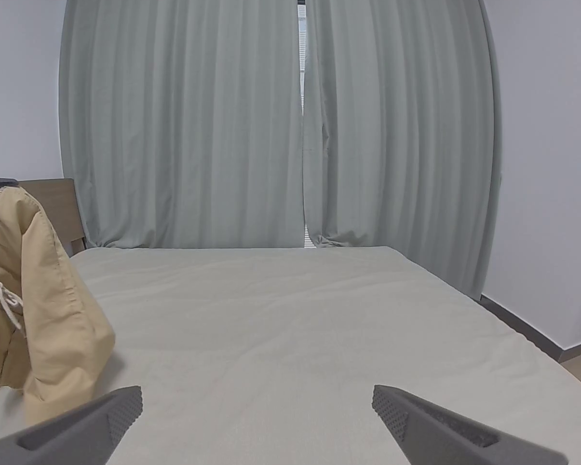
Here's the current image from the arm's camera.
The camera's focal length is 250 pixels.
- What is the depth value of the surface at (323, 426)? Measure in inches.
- approximately 12.9 in
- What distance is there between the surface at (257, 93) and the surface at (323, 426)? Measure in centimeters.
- approximately 146.0 cm
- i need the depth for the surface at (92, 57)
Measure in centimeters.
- approximately 108.0 cm
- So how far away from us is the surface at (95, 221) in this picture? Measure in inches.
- approximately 52.0 in
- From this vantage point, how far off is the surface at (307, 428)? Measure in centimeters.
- approximately 32.5 cm
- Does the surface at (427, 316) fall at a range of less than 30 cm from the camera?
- no
